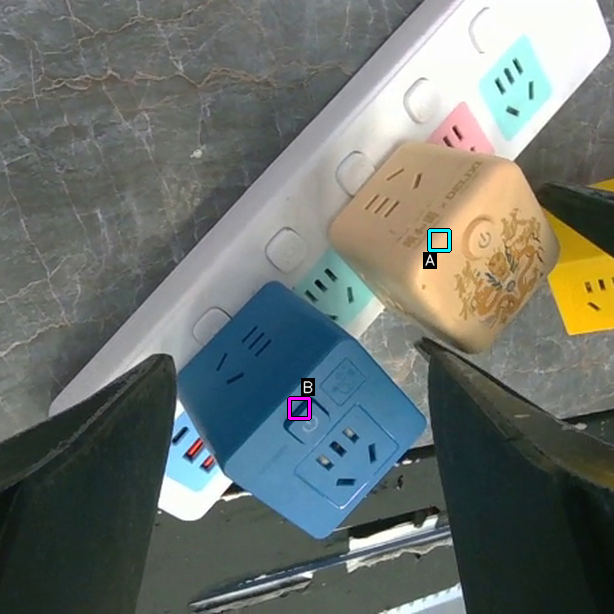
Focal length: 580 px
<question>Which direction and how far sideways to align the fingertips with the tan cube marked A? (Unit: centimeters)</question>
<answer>4.5 cm right</answer>
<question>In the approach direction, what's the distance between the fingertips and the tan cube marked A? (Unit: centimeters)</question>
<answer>5.2 cm</answer>
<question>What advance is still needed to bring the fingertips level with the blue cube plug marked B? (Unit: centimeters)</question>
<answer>0.7 cm</answer>
